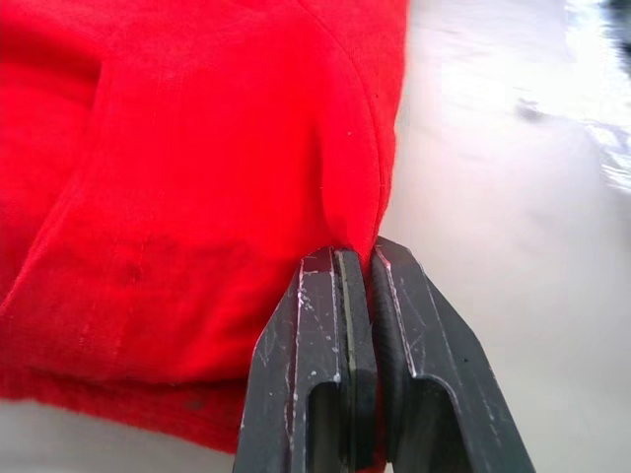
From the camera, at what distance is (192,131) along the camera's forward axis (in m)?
0.112

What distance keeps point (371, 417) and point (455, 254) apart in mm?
73

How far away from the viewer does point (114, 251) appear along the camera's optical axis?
0.091 metres

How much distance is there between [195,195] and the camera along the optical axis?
3.97 inches

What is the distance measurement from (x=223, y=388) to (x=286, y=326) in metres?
0.032

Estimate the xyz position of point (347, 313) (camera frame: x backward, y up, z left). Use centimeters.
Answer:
(-6.6, -1.3, -0.5)

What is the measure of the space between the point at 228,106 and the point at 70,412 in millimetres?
89

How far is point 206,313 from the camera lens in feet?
0.288

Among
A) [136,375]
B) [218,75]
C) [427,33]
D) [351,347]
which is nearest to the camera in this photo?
[351,347]

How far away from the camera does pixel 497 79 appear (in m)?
0.158

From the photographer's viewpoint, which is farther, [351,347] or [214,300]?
[214,300]

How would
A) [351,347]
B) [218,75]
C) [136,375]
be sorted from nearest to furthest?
[351,347] → [136,375] → [218,75]

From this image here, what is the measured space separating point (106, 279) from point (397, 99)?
0.320ft

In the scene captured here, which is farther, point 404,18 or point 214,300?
point 404,18

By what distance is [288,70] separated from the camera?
119 mm

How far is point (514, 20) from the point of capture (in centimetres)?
17.4

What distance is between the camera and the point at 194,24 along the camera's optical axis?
0.430 ft

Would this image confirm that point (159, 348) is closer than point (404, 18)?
Yes

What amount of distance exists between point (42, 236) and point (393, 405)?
8.8cm

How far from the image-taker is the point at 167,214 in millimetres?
97

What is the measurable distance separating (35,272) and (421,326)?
0.276 ft

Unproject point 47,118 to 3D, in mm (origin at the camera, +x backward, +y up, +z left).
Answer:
(-116, 35, 82)

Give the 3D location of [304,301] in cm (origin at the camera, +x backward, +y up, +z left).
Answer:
(-6.7, -1.1, 0.2)
